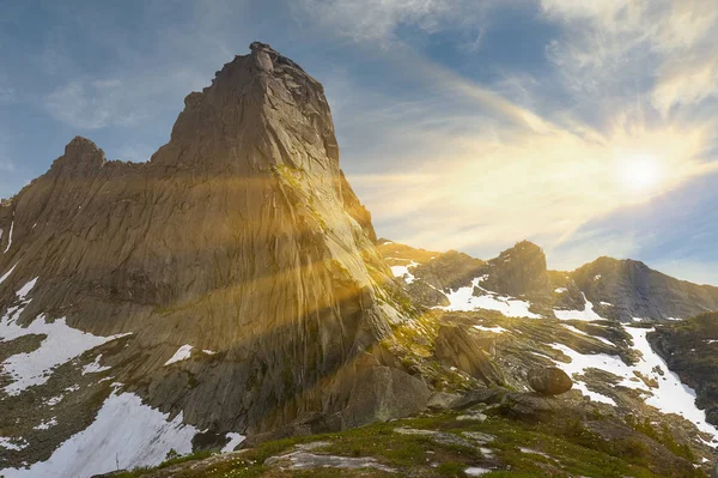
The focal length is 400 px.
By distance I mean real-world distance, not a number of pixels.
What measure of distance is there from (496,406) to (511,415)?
215 cm

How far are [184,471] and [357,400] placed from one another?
1180 inches

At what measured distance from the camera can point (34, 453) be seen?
70875mm

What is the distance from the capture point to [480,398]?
46812 mm

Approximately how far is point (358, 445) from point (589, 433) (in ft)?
67.1

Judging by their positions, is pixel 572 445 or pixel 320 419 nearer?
pixel 572 445

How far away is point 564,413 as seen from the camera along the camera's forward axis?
39.0m

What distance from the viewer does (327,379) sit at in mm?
75562

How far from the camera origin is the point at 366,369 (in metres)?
63.7

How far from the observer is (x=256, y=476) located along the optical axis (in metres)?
21.4

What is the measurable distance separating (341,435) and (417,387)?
22616mm

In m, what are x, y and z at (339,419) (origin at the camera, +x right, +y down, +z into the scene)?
(-2.30, 21.02, 47.03)

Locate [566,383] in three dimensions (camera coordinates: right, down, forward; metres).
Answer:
(21.97, 15.32, 42.78)

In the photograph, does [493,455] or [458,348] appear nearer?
[493,455]

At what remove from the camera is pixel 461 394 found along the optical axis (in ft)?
171

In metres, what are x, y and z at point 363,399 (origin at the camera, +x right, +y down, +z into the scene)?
(0.53, 20.29, 51.16)

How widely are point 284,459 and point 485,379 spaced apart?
2219 inches

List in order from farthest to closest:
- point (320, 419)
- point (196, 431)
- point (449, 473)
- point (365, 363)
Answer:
point (196, 431)
point (365, 363)
point (320, 419)
point (449, 473)

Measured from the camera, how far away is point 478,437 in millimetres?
30750

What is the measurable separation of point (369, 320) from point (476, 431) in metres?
43.0

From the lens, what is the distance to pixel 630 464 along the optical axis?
2827cm

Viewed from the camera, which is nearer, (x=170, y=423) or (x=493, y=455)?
(x=493, y=455)

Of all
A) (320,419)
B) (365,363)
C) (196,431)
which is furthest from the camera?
(196,431)
